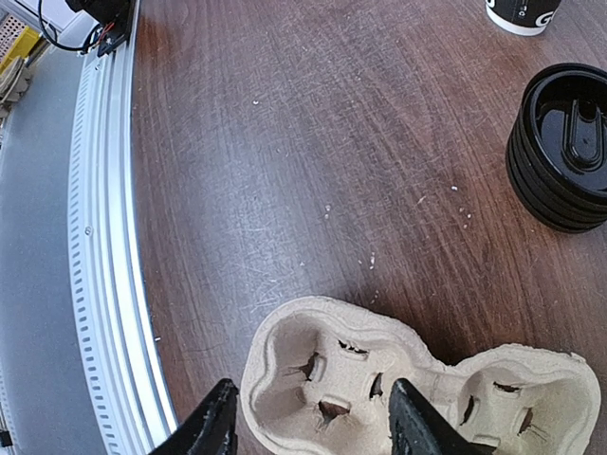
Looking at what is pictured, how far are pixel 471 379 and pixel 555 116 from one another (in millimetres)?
172

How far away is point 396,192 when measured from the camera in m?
0.217

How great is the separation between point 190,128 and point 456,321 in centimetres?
28.2

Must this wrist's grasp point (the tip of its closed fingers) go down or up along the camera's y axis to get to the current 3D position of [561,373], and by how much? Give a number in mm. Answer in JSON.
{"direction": "down", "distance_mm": 26}

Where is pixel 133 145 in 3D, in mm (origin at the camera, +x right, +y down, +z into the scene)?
(-195, -89, 315)

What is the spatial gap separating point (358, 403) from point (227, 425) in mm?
141

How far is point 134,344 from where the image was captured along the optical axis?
26.2 cm

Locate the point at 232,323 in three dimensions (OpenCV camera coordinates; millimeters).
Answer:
(-58, 76, 235)

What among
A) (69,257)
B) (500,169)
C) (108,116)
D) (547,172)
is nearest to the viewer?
(547,172)

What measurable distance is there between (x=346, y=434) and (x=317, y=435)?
0.020 meters

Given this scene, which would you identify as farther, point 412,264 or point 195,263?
point 195,263

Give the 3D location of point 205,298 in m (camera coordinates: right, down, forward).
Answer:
(-0.083, 0.059, 0.248)

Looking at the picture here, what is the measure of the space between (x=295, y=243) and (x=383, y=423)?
138 mm

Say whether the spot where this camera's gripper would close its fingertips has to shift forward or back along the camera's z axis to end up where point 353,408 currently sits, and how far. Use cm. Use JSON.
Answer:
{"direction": "forward", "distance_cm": 10.1}

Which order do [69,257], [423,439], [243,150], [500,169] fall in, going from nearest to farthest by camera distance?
[423,439] < [500,169] < [243,150] < [69,257]

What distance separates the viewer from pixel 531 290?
0.175m

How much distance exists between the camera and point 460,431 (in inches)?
6.56

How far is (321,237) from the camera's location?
0.228 m

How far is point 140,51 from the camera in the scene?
0.359 metres

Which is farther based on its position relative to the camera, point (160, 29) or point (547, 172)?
point (160, 29)

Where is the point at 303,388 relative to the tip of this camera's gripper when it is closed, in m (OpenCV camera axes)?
(-0.005, 0.059, 0.114)

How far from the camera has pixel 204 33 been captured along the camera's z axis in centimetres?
32.0

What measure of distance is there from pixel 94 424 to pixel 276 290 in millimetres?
285

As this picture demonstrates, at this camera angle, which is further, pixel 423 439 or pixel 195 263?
pixel 195 263

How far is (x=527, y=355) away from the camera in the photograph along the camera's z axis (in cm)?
13.2

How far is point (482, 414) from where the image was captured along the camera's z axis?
6.49 inches

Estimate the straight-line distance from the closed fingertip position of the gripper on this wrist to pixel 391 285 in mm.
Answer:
127
